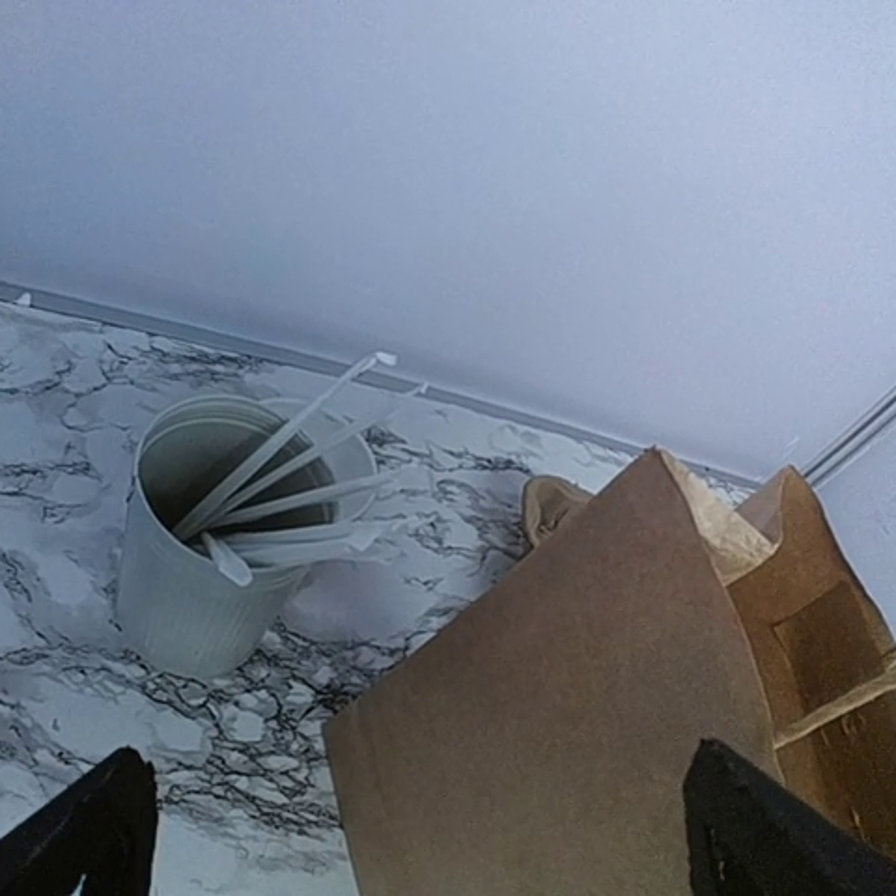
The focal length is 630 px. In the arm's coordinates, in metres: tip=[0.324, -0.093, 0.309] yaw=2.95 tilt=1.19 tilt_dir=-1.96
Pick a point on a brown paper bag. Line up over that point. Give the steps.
Brown paper bag: pixel (516, 760)
Where the gripper would land: (190, 862)
Error right in the image ~ 0.089 m
Error up in the image ~ 0.035 m
Image right, in the arm's axes = (cos(yaw), sin(yaw)) = (cos(2.95), sin(2.95)) = (-0.982, 0.190)
Image up, in the arm's axes = (-sin(yaw), cos(yaw)) = (-0.190, -0.982)
Move = error right * image right + error up * image up = 0.089 * (-0.982, 0.190) + 0.035 * (-0.190, -0.982) = (-0.094, -0.017) m
New position = tip + move = (0.324, -0.093) + (-0.094, -0.017) = (0.230, -0.110) m
Length of the move = sqrt((-0.094)**2 + (-0.017)**2) = 0.096 m
Lined up to begin with (within 0.02 m)? 0.096 >= 0.02, so no
